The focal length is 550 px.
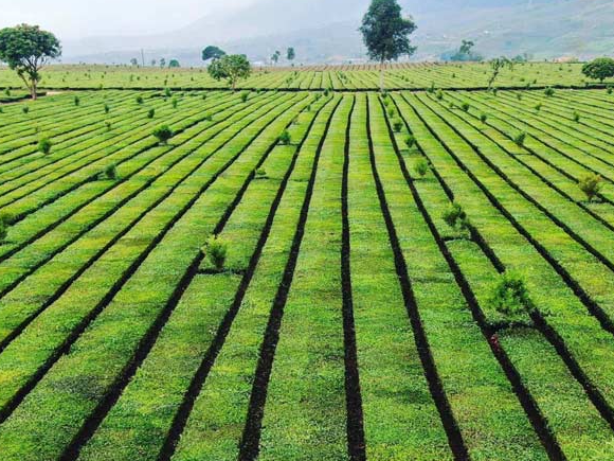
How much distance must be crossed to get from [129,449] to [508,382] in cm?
972

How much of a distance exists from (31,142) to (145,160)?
1641cm

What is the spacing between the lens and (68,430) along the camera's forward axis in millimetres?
12960

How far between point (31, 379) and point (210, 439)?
5.83 meters

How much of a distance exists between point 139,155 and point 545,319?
3667cm

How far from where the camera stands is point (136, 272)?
2202 centimetres

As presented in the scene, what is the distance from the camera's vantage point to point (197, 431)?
508 inches

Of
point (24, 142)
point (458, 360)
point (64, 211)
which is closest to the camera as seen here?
point (458, 360)

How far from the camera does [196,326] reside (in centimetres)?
1774

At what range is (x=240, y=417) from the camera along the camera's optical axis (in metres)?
13.5

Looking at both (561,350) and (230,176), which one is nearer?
(561,350)

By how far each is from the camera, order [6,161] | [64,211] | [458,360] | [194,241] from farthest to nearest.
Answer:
[6,161] > [64,211] > [194,241] > [458,360]

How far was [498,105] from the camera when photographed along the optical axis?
7660 centimetres

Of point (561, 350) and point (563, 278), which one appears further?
point (563, 278)

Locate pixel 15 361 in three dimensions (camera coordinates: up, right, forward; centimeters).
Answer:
(-375, -832, 1572)

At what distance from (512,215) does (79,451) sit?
2371 cm

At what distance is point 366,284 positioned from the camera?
20.8 metres

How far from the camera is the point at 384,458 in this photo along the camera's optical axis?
39.7 feet

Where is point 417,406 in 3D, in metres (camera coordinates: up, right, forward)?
(-4.41, 2.78, 13.77)

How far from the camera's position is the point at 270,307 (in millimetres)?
19043

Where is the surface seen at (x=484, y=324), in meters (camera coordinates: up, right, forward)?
(-3.06, 5.76, 17.83)

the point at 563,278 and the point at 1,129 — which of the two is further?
the point at 1,129

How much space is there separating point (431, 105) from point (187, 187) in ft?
168
